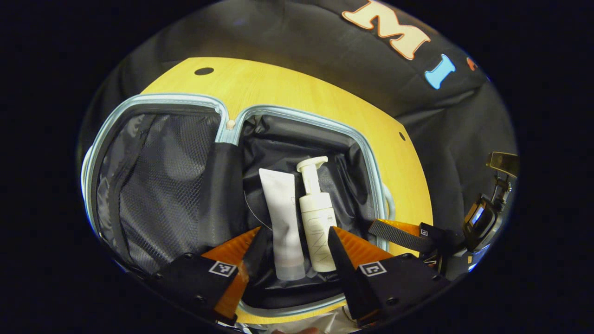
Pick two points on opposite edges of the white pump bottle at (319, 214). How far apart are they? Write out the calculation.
Real size ≈ 4.2 cm
Opposite edges: (301, 217), (334, 212)
Size in the image = √((334 − 301)² + (217 − 212)²) = 33 px
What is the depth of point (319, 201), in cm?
18.1
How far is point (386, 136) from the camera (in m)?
0.45
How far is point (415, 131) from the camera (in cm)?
56.8
